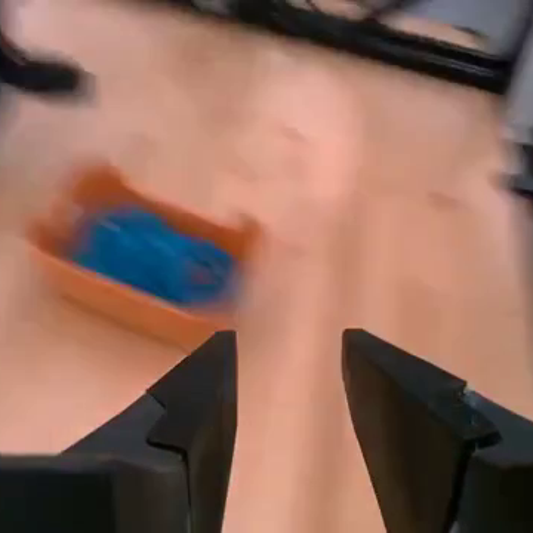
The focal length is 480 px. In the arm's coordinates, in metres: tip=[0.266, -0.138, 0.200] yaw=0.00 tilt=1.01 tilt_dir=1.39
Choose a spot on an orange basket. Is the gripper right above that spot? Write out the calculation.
Orange basket: pixel (98, 193)
Going straight down, the gripper lands at: (163, 519)
Gap right in the picture ≈ -0.076 m
Gap up in the picture ≈ 0.229 m
Picture right, in the arm's axes = (cos(yaw), sin(yaw)) = (cos(0.00), sin(0.00)) = (1.000, 0.000)
Picture up, in the arm's axes = (-sin(yaw), cos(yaw)) = (0.000, 1.000)
Move = gap right × picture right + gap up × picture up = -0.076 × (1.000, 0.000) + 0.229 × (0.000, 1.000) = (-0.076, 0.229) m
New position = tip + move = (0.266, -0.138) + (-0.076, 0.229) = (0.190, 0.091) m
Distance to move = √((-0.076)² + 0.229²) = 0.241 m
Lined up (within 0.02 m)? 0.241 ≥ 0.02, so no
